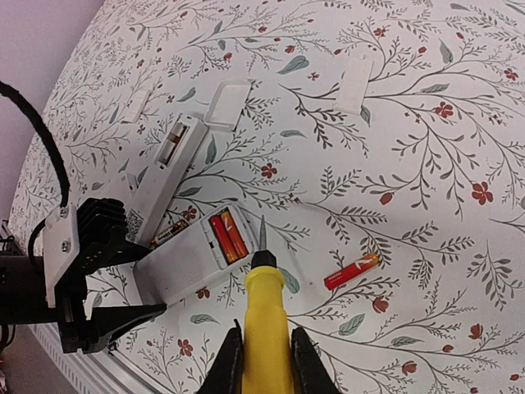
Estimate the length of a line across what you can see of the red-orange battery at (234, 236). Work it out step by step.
Real size ≈ 4.1 cm
Opposite edges: (223, 212), (244, 256)
Apparent size = √((244 − 223)² + (256 − 212)²) = 49 px
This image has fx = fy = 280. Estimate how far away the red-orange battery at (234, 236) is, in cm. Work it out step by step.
Depth = focal length × real size ÷ apparent size = 280 × 4.1 ÷ 49 = 23.4 cm
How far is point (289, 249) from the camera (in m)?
0.219
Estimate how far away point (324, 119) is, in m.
0.235
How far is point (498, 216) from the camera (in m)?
0.160
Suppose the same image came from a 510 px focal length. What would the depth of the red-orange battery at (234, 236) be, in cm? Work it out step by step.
Depth = focal length × real size ÷ apparent size = 510 × 4.1 ÷ 49 = 42.7 cm
